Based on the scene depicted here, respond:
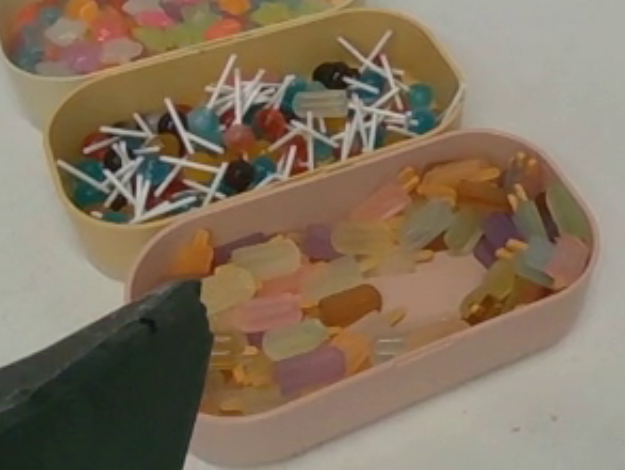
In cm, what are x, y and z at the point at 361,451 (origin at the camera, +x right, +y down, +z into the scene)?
(2.1, 8.5, 37.0)

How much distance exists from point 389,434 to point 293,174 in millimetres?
136

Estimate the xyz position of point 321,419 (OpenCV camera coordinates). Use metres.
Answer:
(0.005, 0.069, 0.355)

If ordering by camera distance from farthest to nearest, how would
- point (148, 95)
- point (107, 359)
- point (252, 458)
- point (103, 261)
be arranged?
1. point (148, 95)
2. point (103, 261)
3. point (252, 458)
4. point (107, 359)

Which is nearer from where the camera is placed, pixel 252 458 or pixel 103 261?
pixel 252 458

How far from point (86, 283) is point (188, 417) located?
0.301 m

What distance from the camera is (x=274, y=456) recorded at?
1.187ft

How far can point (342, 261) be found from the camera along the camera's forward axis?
0.416 m

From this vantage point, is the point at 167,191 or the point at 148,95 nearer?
the point at 167,191

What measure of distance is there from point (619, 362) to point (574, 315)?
3.0cm

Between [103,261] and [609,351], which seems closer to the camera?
[609,351]

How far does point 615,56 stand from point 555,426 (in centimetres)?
24.2

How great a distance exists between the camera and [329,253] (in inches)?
16.47

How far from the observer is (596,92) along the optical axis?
0.490 m

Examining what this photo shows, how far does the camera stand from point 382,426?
0.376 metres

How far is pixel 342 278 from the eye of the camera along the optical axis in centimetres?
41.1

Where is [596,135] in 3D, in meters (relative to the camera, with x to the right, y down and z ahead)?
(0.150, -0.052, 0.469)

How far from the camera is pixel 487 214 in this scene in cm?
40.9

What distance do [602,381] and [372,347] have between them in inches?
3.88

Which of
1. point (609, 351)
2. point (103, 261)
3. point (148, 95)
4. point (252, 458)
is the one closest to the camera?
point (252, 458)

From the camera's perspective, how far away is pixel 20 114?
0.509 metres

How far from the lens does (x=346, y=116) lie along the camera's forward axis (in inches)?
18.01

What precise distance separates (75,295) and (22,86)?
0.112m
